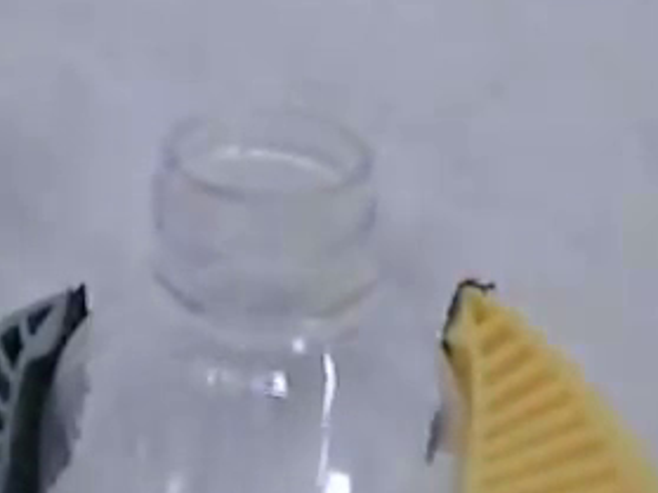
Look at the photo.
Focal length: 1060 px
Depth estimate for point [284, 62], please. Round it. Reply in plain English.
5 in from the camera.
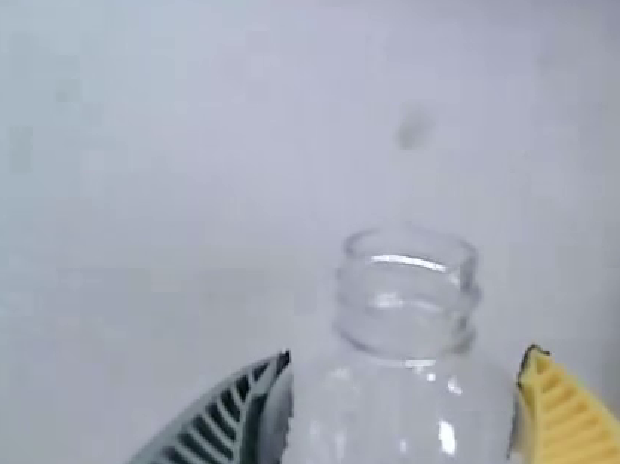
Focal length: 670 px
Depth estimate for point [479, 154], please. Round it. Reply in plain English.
10 in from the camera.
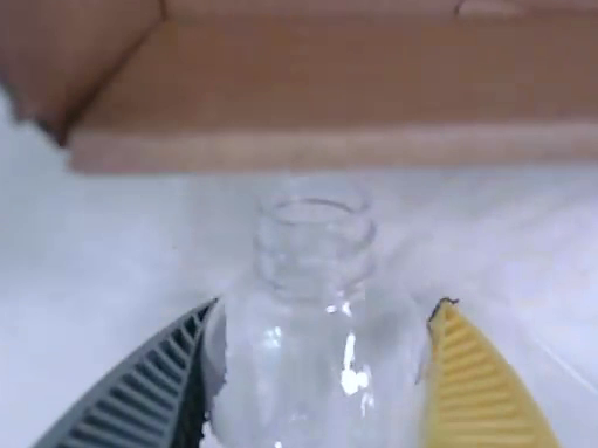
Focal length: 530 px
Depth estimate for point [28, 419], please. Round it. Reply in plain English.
6 in from the camera.
